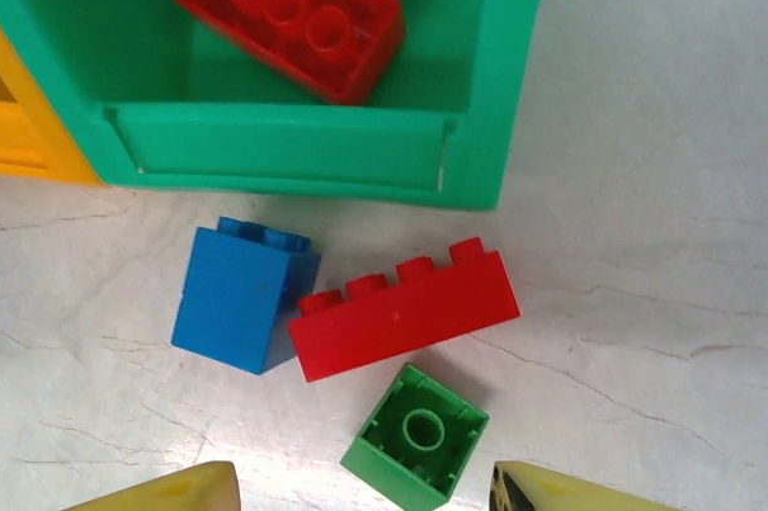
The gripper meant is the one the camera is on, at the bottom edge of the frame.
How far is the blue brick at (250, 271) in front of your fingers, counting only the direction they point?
Estimated 6.8 cm.
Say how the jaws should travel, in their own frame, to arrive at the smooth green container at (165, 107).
It's 5.3 cm to the left, 6.0 cm up and 7.5 cm forward in the gripper's frame.
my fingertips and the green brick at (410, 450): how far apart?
I'd put it at 6.3 cm.
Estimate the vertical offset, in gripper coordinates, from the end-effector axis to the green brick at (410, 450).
The up/down move of the end effector in its own frame that lines it up with the green brick at (410, 450) is 3.7 cm down.
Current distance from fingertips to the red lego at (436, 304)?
The gap is 5.8 cm.
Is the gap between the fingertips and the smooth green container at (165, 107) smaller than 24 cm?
yes
